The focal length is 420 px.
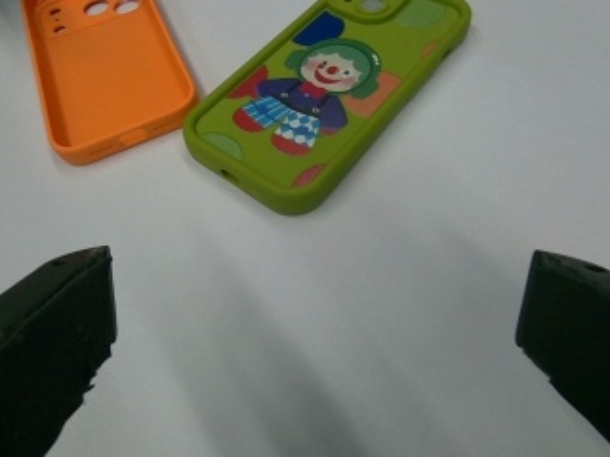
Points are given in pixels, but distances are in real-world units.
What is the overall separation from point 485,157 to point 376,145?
4.6cm

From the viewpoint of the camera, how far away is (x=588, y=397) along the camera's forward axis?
0.075 metres

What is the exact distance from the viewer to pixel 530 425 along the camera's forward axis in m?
0.132

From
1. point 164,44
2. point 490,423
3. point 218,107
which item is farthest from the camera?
point 164,44

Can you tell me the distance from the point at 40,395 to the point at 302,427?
94 mm

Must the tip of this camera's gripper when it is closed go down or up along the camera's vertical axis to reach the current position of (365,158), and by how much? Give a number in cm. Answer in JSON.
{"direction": "up", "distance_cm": 3.9}

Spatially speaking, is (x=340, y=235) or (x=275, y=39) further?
(x=275, y=39)

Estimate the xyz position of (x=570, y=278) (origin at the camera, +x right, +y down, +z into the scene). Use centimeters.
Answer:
(4.7, 0.9, 7.7)

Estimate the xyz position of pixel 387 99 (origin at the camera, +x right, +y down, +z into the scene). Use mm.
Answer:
(36, -57, 187)

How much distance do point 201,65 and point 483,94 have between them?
0.144 m

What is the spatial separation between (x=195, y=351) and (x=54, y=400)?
88 millimetres

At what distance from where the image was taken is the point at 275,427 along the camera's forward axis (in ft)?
0.444

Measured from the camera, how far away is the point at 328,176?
0.557 feet

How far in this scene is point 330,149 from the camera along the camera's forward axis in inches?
6.92

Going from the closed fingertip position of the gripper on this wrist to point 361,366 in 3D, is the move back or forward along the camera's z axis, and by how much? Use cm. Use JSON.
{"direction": "forward", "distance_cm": 3.1}

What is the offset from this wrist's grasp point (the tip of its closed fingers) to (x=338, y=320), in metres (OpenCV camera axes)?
(0.012, 0.025, 0.039)

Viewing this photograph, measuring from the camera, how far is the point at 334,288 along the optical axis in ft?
0.516

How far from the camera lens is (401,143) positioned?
188 mm

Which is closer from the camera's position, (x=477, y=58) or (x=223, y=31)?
(x=477, y=58)

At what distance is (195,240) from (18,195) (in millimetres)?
96

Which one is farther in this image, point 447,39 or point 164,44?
point 164,44

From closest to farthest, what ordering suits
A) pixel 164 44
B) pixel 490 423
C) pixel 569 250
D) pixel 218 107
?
1. pixel 490 423
2. pixel 569 250
3. pixel 218 107
4. pixel 164 44

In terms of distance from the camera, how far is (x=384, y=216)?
0.171 m

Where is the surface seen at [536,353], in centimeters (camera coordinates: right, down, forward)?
(4.5, 2.5, 8.5)

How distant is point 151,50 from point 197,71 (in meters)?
0.036

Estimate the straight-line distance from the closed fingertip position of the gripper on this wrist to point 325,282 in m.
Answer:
0.048

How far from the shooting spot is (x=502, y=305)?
0.151 meters
